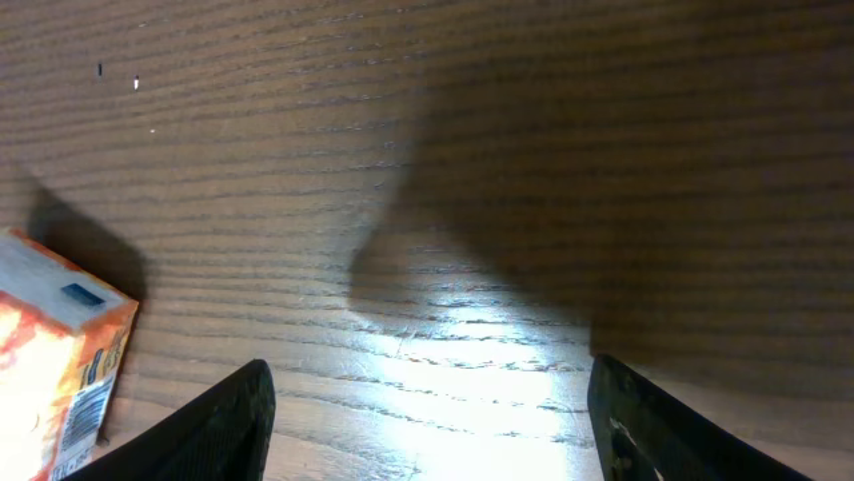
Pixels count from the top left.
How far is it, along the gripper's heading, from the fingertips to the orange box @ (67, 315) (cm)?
3
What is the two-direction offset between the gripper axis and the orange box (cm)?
left 10 / up 0
